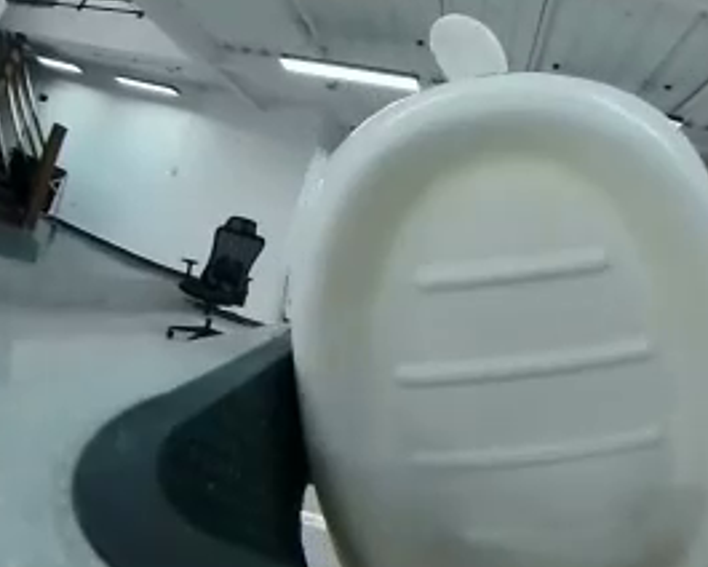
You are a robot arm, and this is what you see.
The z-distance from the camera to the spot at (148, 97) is 196.5 inches.
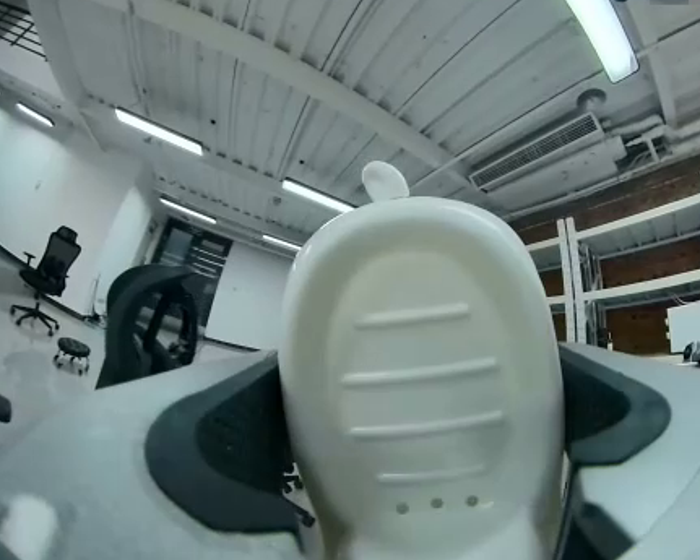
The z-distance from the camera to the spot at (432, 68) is 48.0 inches.
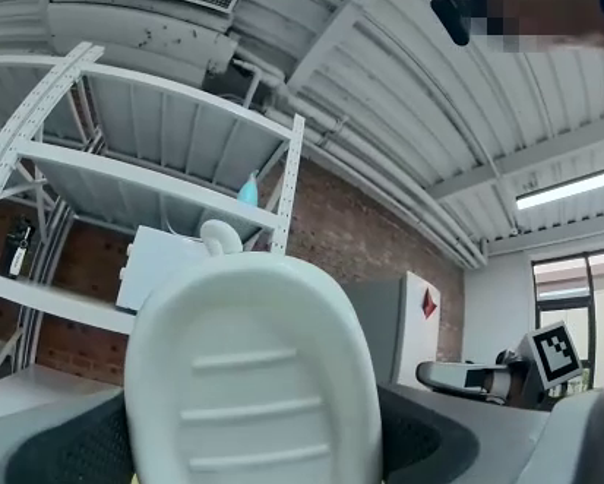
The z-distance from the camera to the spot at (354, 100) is 66.9 inches.
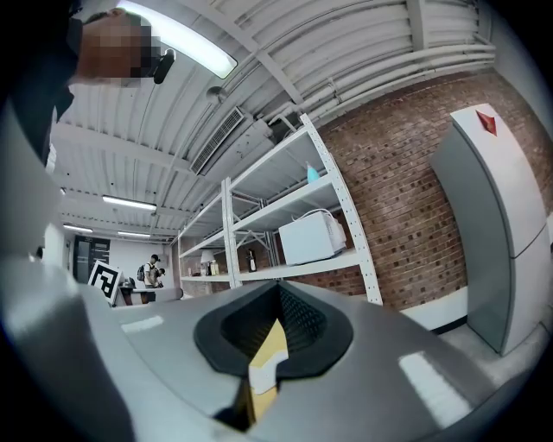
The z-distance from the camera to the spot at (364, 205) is 41.9 inches.
